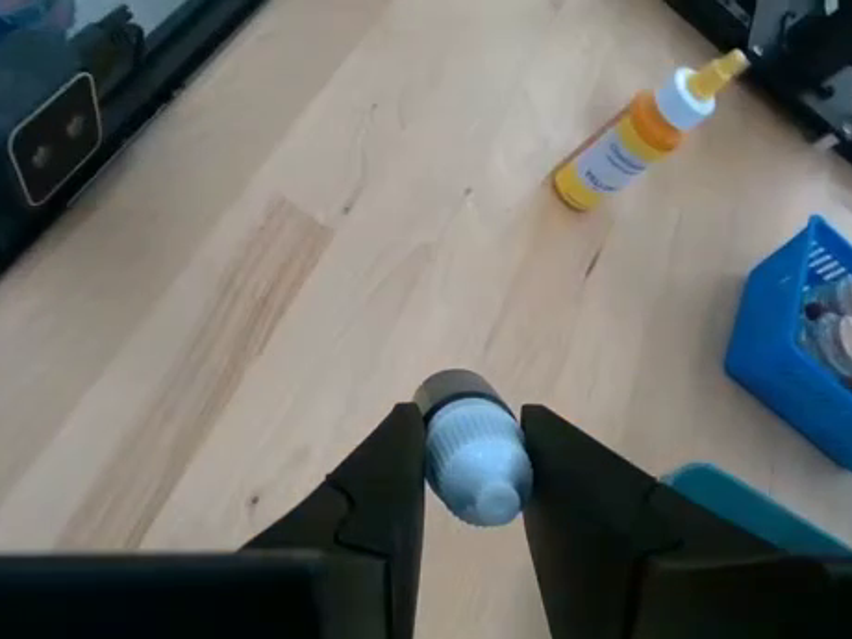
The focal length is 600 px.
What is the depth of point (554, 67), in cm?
40.5
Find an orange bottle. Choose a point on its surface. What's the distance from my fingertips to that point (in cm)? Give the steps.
Where the fingertips would meet: pixel (477, 432), depth: about 10.9 cm
Orange bottle: pixel (626, 150), depth: about 32.1 cm
Ahead = object depth - fingertip depth = 32.1 - 10.9 = 21.2 cm
Right of the fingertips: about 10.1 cm
Down from the fingertips: about -11.4 cm
Straight-line distance = sqrt(ahead^2 + right^2 + down^2) = sqrt(21.2^2 + 10.1^2 + (-11.4)^2) = 26.1 cm
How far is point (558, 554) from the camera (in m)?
0.08
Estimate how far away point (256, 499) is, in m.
0.24
